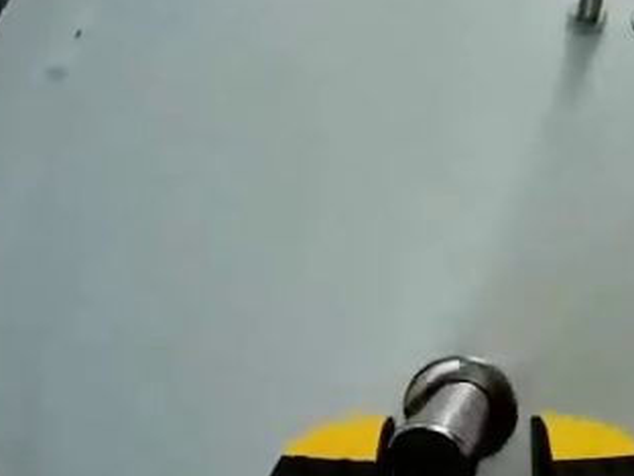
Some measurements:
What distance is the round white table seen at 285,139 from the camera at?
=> 0.188 m
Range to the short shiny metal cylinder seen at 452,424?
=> 0.085 m
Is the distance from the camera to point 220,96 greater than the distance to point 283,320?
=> Yes
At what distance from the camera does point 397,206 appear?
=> 0.159 m
